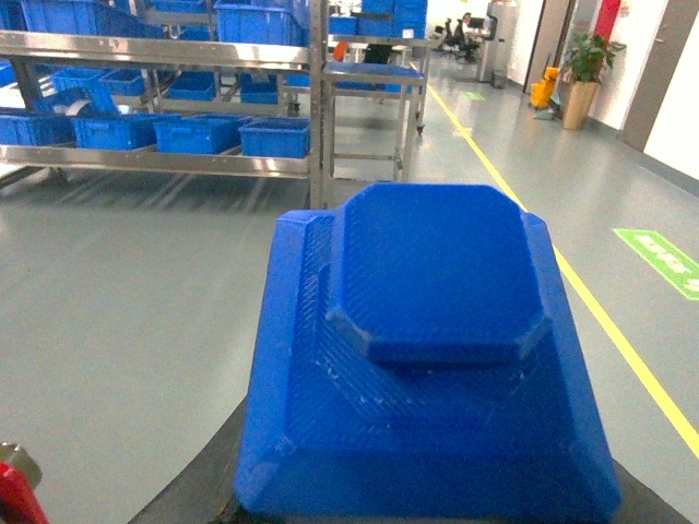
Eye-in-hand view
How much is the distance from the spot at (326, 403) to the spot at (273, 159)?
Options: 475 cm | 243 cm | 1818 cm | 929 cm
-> 243 cm
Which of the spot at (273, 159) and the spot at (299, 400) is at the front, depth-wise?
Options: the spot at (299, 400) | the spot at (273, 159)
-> the spot at (299, 400)
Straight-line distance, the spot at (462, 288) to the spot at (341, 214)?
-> 2 cm
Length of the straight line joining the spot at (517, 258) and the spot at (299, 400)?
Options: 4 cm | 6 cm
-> 4 cm
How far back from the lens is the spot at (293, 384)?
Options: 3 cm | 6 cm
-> 6 cm
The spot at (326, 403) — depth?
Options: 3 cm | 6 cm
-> 6 cm
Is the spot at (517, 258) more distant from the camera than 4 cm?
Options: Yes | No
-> Yes
